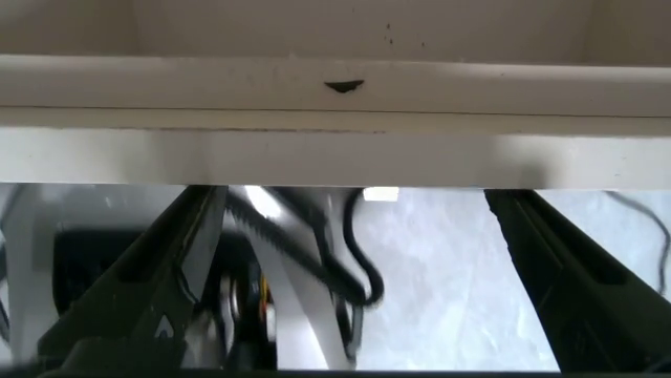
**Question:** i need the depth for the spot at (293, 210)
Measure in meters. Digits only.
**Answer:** 0.494

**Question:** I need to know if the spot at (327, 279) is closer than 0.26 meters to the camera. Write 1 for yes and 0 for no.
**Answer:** 0

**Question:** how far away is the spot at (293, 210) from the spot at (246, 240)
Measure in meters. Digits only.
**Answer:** 0.081

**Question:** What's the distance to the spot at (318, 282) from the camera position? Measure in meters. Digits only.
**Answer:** 0.527

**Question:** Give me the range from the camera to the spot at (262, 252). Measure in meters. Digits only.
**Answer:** 0.501

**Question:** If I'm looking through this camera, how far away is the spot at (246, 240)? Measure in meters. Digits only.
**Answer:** 0.500

